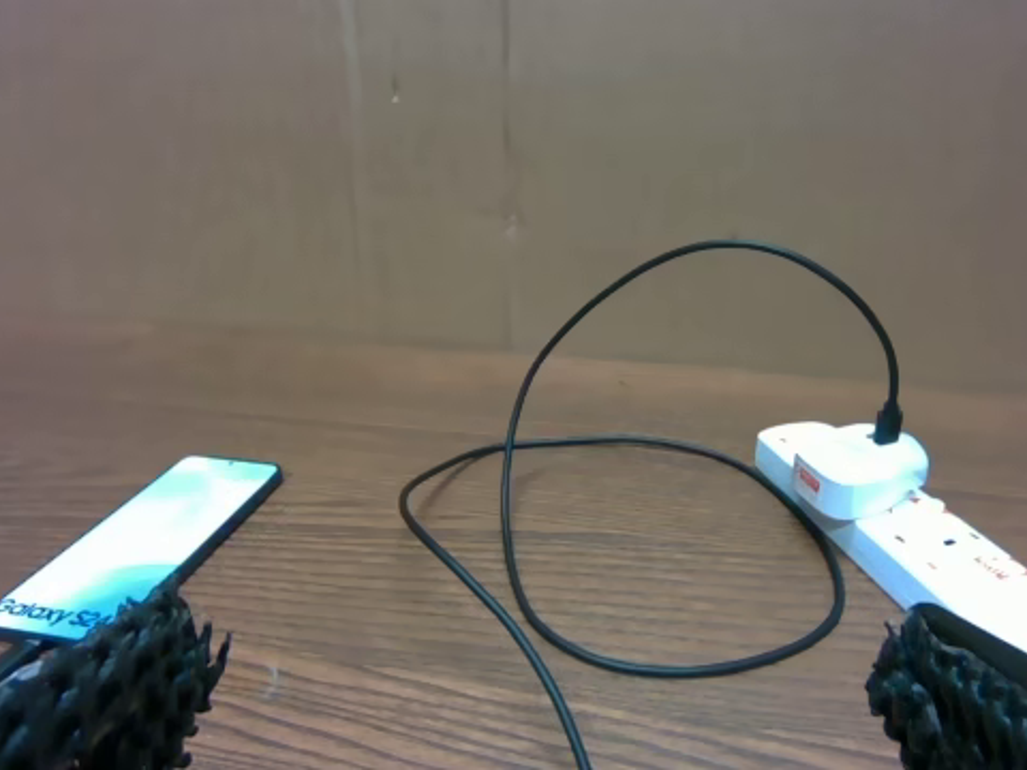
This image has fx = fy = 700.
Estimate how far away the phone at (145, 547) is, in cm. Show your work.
True span ≈ 15.6 cm
Edges: (28, 638), (257, 462)
Apparent span = √((257 - 28)² + (638 - 462)²) = 289 px
Distance from the camera = focal length × true span / apparent span = 700 × 15.6 / 289 = 37.8 cm
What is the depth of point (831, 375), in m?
0.608
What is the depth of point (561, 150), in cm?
58.0
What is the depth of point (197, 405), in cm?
55.6
